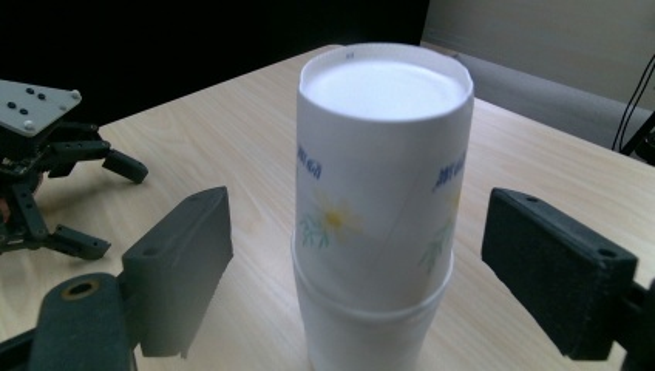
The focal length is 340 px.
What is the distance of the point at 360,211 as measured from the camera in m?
0.111

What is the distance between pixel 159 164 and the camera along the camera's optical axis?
0.387 metres

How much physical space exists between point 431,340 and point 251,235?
0.168 metres

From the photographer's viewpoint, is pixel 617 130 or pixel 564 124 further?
pixel 564 124

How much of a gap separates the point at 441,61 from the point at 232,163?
11.83 inches

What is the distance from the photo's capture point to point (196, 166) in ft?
1.250

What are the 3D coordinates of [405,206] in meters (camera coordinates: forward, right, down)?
(0.109, 0.026, 0.007)

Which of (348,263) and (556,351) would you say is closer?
(348,263)

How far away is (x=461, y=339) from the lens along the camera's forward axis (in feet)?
0.743

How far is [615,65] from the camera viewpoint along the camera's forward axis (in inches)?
49.29

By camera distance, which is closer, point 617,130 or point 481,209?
point 481,209

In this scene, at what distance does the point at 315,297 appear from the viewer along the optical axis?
5.71 inches

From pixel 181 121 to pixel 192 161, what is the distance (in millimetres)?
99

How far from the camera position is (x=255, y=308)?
0.816 ft

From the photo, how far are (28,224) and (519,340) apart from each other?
364mm

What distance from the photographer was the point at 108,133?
441mm

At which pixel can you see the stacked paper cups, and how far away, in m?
(379,201), 0.108 m

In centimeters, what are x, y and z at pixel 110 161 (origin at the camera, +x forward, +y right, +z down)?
(33.9, -22.0, -2.4)
